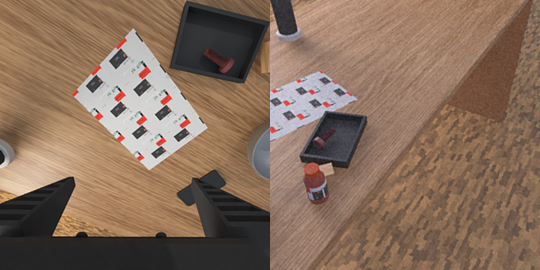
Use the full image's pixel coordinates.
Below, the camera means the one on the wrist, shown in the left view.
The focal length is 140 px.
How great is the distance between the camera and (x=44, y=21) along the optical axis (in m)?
0.312

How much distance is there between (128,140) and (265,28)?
386 millimetres

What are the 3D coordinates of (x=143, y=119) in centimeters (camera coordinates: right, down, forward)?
(2.5, -4.1, 37.0)

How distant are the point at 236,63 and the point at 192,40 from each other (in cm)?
11.6

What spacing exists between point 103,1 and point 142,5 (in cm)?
8.0

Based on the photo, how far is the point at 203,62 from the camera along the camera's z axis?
306 mm

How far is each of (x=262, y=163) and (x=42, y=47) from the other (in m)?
0.627

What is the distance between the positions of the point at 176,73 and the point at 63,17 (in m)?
0.267

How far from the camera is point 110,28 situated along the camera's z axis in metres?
0.304

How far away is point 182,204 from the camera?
46.7 cm

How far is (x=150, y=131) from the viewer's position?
0.381 metres

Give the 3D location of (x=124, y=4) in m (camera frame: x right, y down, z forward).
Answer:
(-0.020, -0.265, 0.287)

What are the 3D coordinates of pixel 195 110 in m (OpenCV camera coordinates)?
(0.157, -0.063, 0.350)

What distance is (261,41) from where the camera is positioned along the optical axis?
0.868 ft

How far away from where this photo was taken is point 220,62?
0.932 feet

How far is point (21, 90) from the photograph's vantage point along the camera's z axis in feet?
1.219

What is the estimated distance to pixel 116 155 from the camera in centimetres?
41.7

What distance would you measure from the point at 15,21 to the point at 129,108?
0.298 meters

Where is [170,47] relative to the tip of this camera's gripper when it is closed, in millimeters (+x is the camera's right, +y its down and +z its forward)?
(82, -235, 189)
